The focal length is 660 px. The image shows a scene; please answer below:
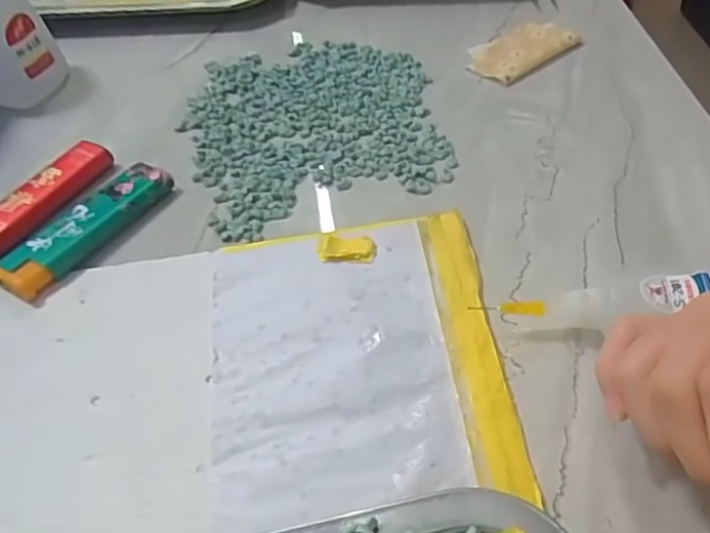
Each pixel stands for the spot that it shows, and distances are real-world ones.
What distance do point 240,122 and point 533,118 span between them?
0.159 metres

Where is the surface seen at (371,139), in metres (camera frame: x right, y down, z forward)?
(0.011, -0.067, 0.352)

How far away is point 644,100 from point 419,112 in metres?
0.136

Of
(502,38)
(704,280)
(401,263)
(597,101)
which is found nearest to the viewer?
(704,280)

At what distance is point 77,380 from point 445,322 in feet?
0.456

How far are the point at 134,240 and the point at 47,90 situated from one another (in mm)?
133

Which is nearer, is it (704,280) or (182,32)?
(704,280)

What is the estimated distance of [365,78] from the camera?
0.385m

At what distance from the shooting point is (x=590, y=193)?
0.315 metres

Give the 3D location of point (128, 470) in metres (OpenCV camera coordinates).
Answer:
(-0.074, 0.070, 0.250)

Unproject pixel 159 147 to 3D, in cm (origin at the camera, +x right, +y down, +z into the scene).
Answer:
(-9.6, -6.2, 36.5)

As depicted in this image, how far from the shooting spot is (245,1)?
1.396ft

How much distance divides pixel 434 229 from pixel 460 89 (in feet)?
0.392

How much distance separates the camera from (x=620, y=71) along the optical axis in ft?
1.254

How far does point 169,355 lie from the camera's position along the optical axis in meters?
0.277

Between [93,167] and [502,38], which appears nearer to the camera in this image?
[93,167]

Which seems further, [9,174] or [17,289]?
[9,174]

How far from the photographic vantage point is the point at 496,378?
0.253 metres

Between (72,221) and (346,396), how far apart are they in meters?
0.149

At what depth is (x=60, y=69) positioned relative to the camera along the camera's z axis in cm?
40.3

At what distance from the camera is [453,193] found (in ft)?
1.062

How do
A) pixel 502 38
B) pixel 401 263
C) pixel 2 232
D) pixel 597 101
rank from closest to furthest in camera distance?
pixel 401 263 < pixel 2 232 < pixel 597 101 < pixel 502 38

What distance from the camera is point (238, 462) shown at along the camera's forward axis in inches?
9.60
